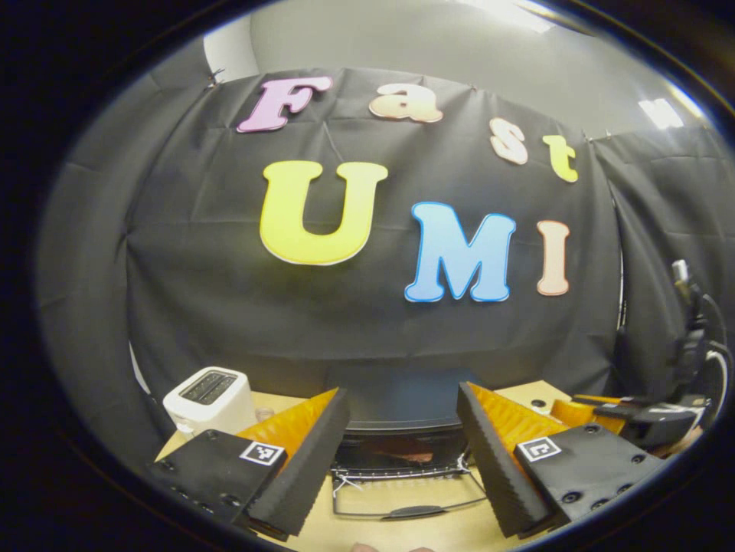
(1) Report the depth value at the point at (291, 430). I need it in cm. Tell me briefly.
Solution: Roughly 8.9 cm from the viewpoint.
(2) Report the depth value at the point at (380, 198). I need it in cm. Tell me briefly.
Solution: Roughly 64.3 cm from the viewpoint.
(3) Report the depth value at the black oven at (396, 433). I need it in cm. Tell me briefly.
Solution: Roughly 29.3 cm from the viewpoint.
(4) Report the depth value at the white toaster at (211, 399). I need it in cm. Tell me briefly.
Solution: Roughly 35.1 cm from the viewpoint.
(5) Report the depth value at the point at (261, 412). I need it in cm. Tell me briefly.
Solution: Roughly 53.3 cm from the viewpoint.
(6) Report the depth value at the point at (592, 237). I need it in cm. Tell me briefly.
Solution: Roughly 68.2 cm from the viewpoint.
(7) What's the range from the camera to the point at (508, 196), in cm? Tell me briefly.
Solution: Approximately 67.3 cm.
